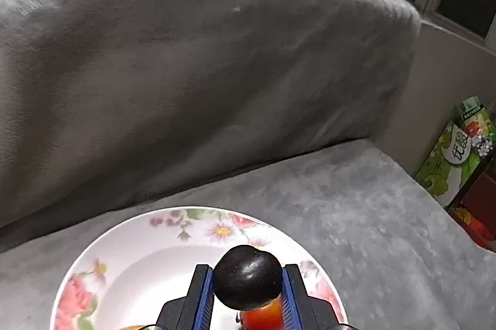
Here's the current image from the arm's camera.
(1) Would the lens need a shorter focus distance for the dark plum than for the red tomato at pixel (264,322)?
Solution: Yes
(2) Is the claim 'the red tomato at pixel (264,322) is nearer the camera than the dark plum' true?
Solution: No
